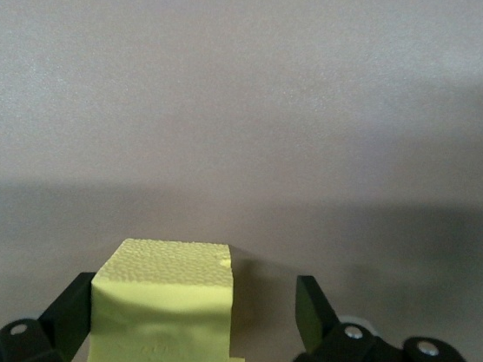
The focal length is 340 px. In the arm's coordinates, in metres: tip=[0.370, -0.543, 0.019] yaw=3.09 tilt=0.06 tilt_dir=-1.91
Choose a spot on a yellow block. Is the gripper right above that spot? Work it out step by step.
Yellow block: pixel (166, 305)
Where the gripper would land: (197, 292)
Gap right in the image ≈ -0.010 m
Gap up in the image ≈ 0.008 m (measured parallel to the ground, though from here the point appears below the landing spot)
Image right, in the arm's axes = (cos(yaw), sin(yaw)) = (cos(3.09), sin(3.09)) = (-0.999, 0.052)
Image up, in the arm's axes = (-sin(yaw), cos(yaw)) = (-0.052, -0.999)
Move = gap right × image right + gap up × image up = -0.010 × (-0.999, 0.052) + 0.008 × (-0.052, -0.999) = (0.010, -0.009) m
New position = tip + move = (0.370, -0.543) + (0.010, -0.009) = (0.380, -0.552) m
Length of the move = √(0.010² + (-0.009)²) = 0.013 m
Lined up (within 0.02 m)? 0.013 < 0.02, so yes
